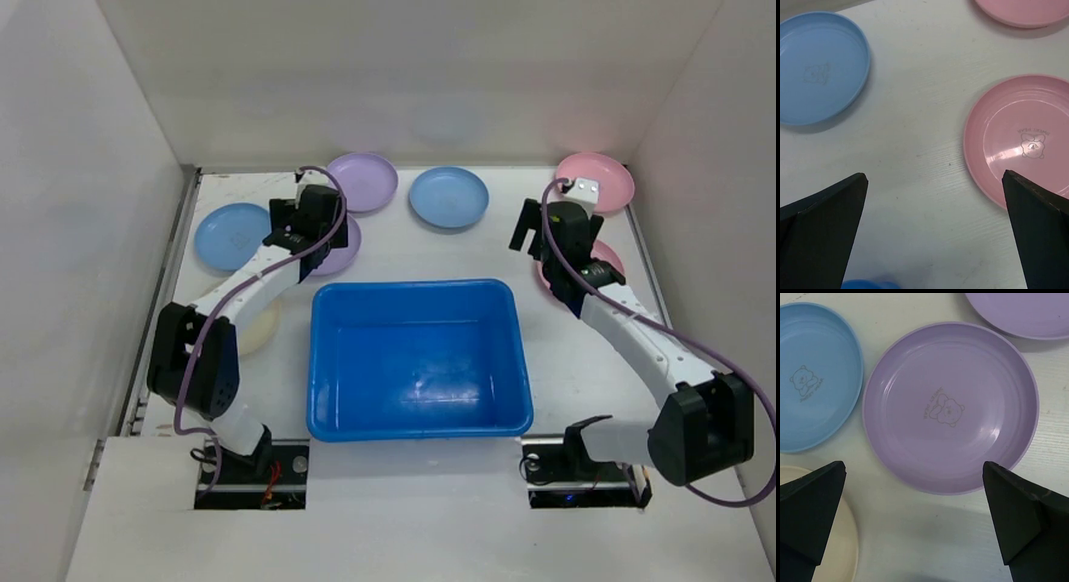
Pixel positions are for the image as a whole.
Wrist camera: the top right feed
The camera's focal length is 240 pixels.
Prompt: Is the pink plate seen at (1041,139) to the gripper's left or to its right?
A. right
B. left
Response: A

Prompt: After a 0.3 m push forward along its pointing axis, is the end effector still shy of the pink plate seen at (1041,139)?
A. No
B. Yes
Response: A

